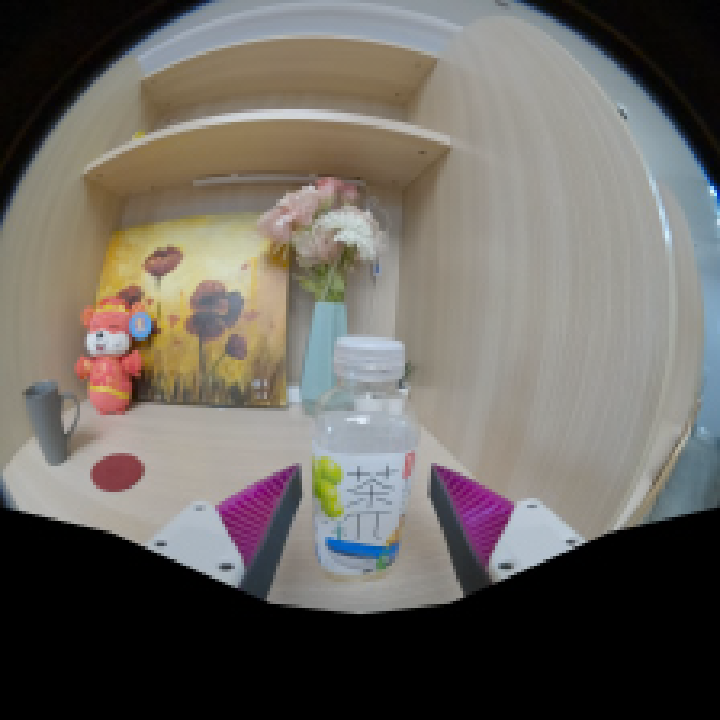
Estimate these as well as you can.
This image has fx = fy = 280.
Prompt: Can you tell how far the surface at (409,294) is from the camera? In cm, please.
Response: I'd estimate 56.1 cm.

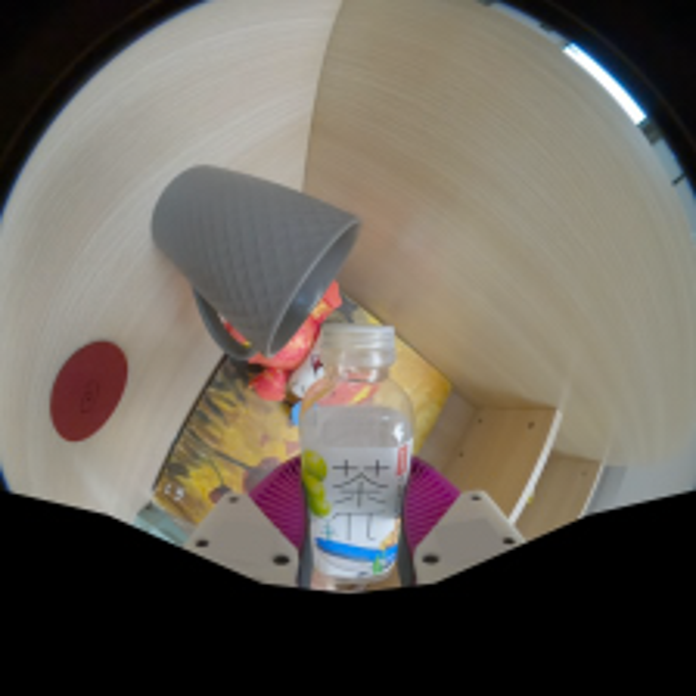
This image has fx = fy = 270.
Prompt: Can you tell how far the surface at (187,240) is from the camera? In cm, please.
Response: I'd estimate 10.8 cm.

